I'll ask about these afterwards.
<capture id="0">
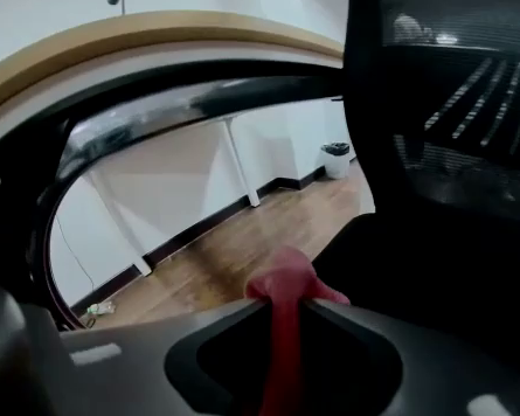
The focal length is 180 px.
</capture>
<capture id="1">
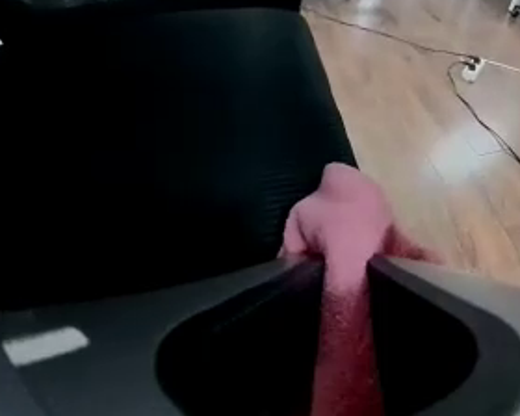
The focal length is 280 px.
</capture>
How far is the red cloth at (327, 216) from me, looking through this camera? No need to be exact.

Roughly 0.1 metres

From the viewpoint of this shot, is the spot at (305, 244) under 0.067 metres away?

No

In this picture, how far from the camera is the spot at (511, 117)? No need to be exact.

Roughly 0.7 metres

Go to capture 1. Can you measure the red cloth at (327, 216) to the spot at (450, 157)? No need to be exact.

Roughly 0.8 metres

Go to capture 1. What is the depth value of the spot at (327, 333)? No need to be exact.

Roughly 0.1 metres

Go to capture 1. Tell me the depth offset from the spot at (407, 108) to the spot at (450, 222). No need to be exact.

Roughly -0.2 metres

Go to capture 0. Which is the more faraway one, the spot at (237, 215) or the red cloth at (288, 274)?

The spot at (237, 215)

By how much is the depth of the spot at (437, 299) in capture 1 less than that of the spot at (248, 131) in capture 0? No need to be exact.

1.2 metres

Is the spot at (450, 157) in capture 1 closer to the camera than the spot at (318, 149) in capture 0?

Yes

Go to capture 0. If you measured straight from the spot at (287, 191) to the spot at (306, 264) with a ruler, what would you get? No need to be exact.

Roughly 1.4 metres

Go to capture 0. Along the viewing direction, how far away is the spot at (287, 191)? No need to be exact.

Roughly 1.5 metres

